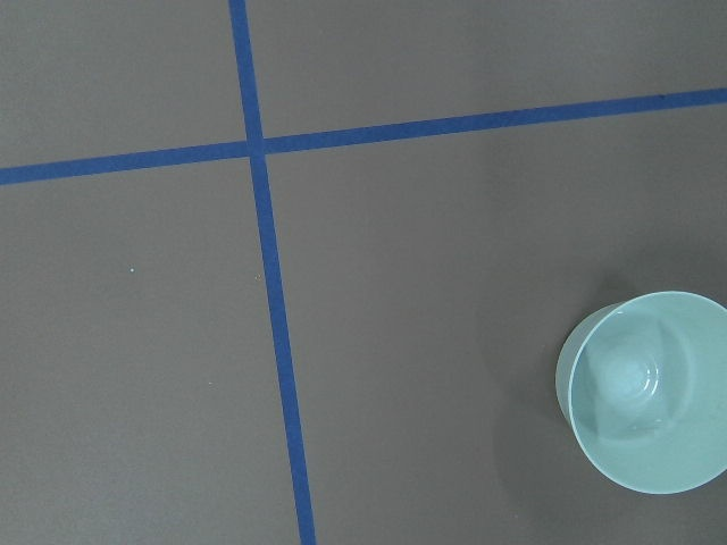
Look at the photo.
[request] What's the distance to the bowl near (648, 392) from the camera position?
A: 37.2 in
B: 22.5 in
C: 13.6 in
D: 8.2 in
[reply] C
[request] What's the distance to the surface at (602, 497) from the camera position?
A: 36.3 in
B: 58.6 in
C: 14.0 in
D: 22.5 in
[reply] C
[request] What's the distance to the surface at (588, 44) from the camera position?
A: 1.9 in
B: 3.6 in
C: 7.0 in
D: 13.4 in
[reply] D
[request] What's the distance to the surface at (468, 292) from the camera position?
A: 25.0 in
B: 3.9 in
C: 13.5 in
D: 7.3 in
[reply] C
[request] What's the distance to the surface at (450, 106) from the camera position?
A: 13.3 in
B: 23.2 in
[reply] A
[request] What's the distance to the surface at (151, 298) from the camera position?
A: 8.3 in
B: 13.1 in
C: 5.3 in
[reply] B
